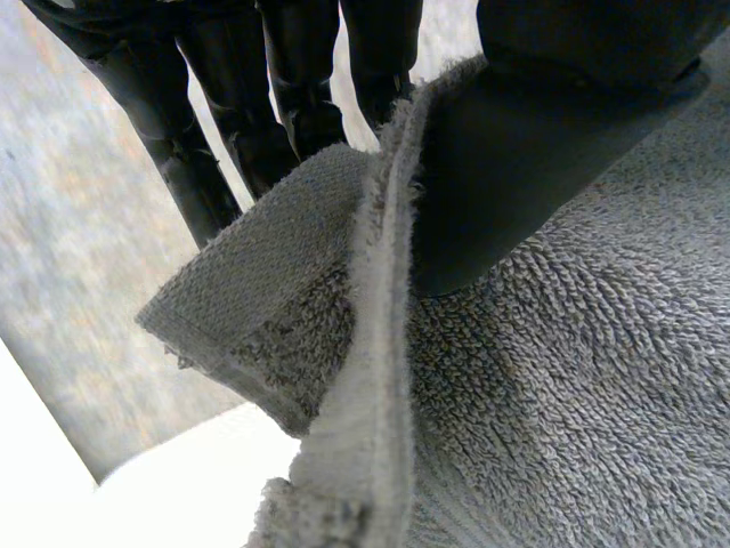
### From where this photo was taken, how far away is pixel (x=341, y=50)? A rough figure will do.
It's roughly 0.69 m from the lens.

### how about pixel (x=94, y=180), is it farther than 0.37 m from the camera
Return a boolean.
true

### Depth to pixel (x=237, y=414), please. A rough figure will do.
Around 0.72 m.

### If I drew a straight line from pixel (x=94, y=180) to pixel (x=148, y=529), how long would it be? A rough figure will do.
Best guess: 0.46 m.

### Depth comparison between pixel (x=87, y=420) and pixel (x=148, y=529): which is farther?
Pixel (x=87, y=420).

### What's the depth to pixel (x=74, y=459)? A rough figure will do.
Roughly 0.65 m from the viewpoint.

